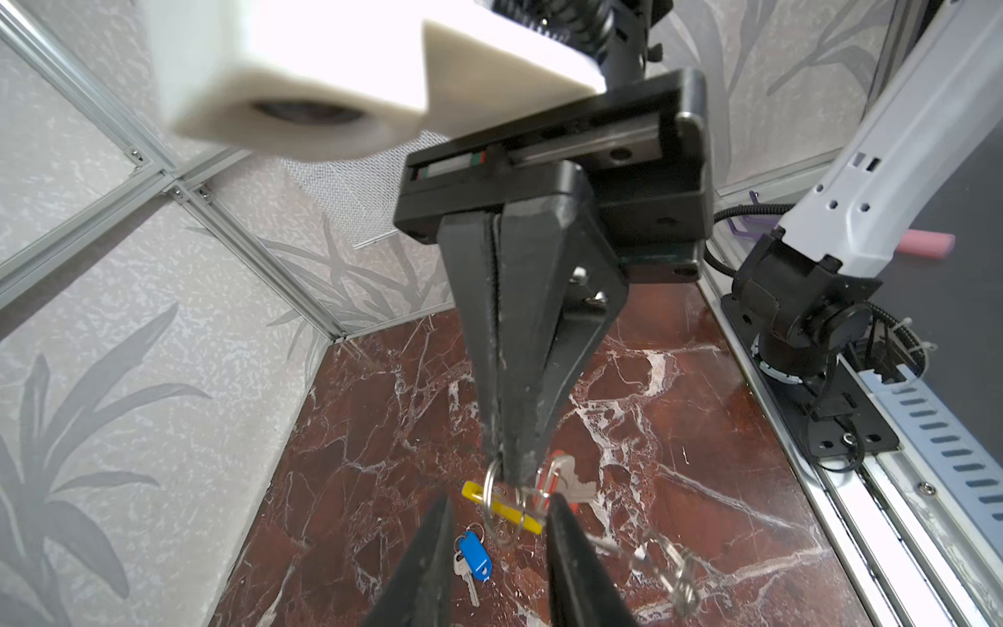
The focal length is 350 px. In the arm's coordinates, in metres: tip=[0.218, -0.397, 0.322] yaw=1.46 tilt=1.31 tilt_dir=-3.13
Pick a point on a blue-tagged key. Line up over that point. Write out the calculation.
Blue-tagged key: pixel (471, 549)
Going straight down, the gripper lands: below the picture
Offset right in the picture ≈ -0.161 m
Offset up in the picture ≈ 0.083 m
Picture right, in the arm's axes = (cos(yaw), sin(yaw)) = (cos(1.46), sin(1.46)) = (0.111, 0.994)
Picture up, in the arm's axes = (-sin(yaw), cos(yaw)) = (-0.994, 0.111)
Move = offset right × picture right + offset up × picture up = -0.161 × (0.111, 0.994) + 0.083 × (-0.994, 0.111) = (-0.100, -0.151) m
Target = tip + move = (0.218, -0.397) + (-0.100, -0.151) = (0.118, -0.548) m
Length of the move = √((-0.100)² + (-0.151)²) = 0.181 m
Lined up to begin with (within 0.02 m)? 0.181 ≥ 0.02, so no
